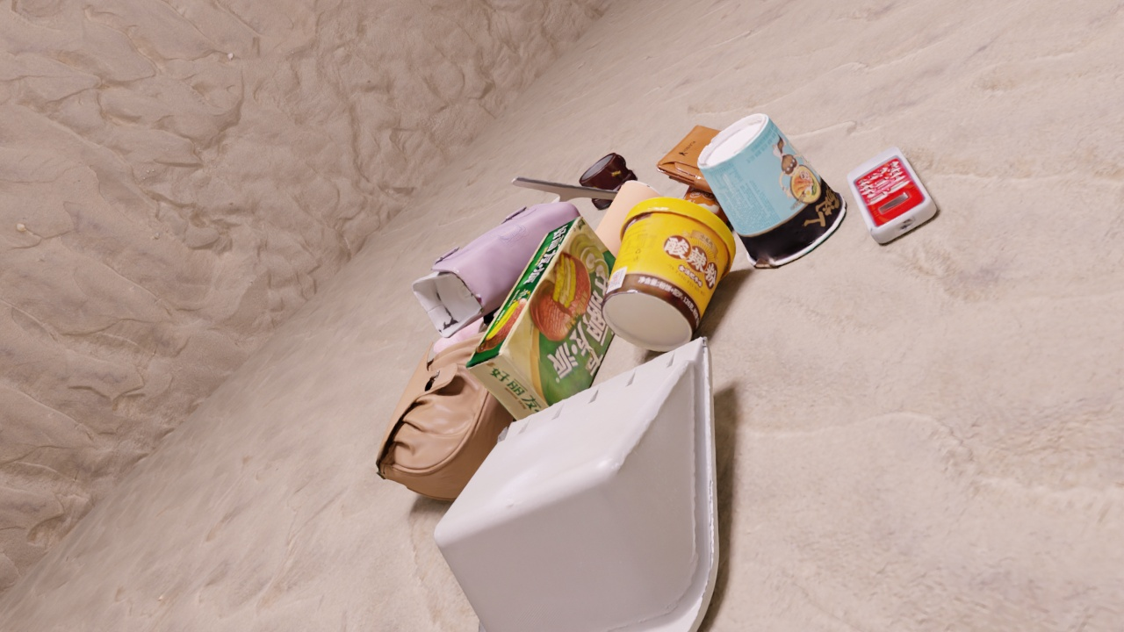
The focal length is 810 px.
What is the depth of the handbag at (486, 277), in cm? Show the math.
Opposite edges: (422, 307), (579, 212)
Physical span ≈ 23.1 cm
Apparent span = √((579 − 422)² + (307 − 212)²) = 184 px
Distance = focal length × physical span / apparent span = 810 × 23.1 / 184 = 101.7 cm
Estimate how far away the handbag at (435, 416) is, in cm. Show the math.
Opposite edges: (482, 334), (399, 484)
Physical span ≈ 19.3 cm
Apparent span = √((482 − 399)² + (484 − 334)²) = 171 px
Distance = focal length × physical span / apparent span = 810 × 19.3 / 171 = 91.4 cm
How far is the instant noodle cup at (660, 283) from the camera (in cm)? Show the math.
Opposite edges: (691, 202), (643, 349)
Physical span ≈ 15.3 cm
Apparent span = √((691 − 643)² + (349 − 202)²) = 155 px
Distance = focal length × physical span / apparent span = 810 × 15.3 / 155 = 80.0 cm
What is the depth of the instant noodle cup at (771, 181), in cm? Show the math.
Opposite edges: (736, 121), (810, 252)
Physical span ≈ 14.6 cm
Apparent span = √((810 − 736)² + (252 − 121)²) = 150 px
Distance = focal length × physical span / apparent span = 810 × 14.6 / 150 = 78.8 cm
